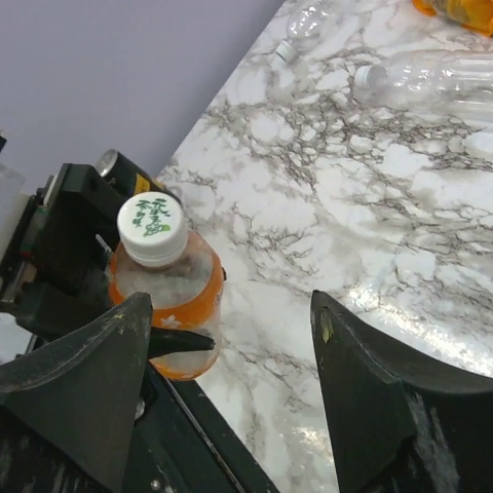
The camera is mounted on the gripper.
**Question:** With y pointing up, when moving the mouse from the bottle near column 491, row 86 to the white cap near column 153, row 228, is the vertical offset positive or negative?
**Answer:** negative

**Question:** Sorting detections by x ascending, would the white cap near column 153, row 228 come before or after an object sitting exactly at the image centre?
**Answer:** before

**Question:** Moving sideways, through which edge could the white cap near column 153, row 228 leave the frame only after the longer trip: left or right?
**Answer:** right

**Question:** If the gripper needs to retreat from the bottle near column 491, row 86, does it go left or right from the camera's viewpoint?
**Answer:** left

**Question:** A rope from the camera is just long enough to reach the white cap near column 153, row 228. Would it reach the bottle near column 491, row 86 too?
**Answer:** no

